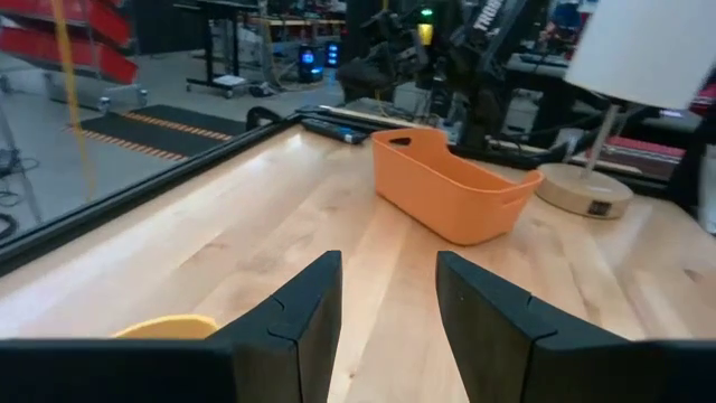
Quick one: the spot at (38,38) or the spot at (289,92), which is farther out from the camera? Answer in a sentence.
Of the two, the spot at (289,92) and the spot at (38,38), the farther is the spot at (289,92).
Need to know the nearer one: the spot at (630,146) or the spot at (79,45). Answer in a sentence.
In the comparison between the spot at (630,146) and the spot at (79,45), the closer to the camera is the spot at (630,146).
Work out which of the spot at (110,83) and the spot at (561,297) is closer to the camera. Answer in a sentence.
Of the spot at (110,83) and the spot at (561,297), the camera is closer to the spot at (561,297).
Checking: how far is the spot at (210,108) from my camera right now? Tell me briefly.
The camera depth at the spot at (210,108) is 3.65 m.
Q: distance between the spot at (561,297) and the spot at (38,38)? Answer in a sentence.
The distance from the spot at (561,297) to the spot at (38,38) is 4.28 m.
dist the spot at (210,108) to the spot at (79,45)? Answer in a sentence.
The estimated distance from the spot at (79,45) to the spot at (210,108) is 1.11 m.
